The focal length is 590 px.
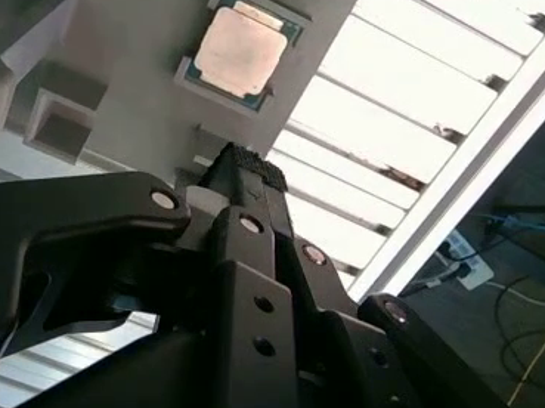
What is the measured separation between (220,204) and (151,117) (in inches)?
9.31

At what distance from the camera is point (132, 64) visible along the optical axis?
342 mm

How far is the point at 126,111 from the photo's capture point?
357 millimetres

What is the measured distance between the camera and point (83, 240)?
0.095m

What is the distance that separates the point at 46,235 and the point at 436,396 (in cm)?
7.5

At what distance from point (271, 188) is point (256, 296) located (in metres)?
0.066

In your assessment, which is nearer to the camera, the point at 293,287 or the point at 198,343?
the point at 198,343

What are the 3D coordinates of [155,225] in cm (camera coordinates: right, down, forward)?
(-2.1, 0.4, 10.6)

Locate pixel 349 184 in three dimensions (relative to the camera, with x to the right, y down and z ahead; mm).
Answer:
(51, -13, 402)

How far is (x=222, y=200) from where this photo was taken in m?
0.141

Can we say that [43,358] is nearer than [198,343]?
No

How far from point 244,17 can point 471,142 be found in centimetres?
17.0

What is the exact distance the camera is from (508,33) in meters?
0.355

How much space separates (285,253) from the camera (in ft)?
0.430

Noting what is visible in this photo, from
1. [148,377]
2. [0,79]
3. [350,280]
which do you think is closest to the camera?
[148,377]

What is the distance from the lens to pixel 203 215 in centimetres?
12.8

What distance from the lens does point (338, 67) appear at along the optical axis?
357 mm

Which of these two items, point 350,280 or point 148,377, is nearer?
point 148,377

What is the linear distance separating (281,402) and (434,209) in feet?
1.169

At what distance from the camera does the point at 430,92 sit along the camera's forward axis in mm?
371

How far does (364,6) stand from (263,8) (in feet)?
0.196

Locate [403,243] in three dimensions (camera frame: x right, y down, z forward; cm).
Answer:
(9.2, 2.8, 42.7)

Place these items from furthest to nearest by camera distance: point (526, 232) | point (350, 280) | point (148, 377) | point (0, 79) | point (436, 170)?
1. point (526, 232)
2. point (350, 280)
3. point (436, 170)
4. point (0, 79)
5. point (148, 377)
